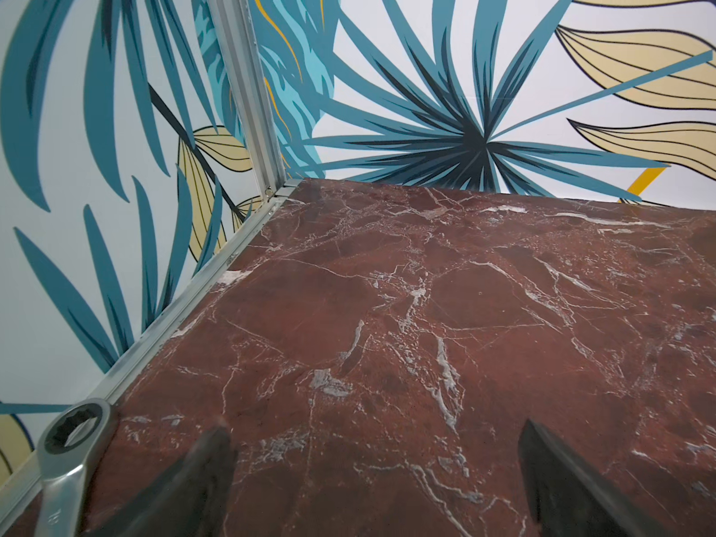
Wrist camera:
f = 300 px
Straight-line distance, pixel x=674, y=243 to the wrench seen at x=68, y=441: 0.53 m.
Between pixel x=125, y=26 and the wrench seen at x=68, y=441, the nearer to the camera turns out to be the wrench seen at x=68, y=441.
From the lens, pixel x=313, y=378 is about 0.22 m away.
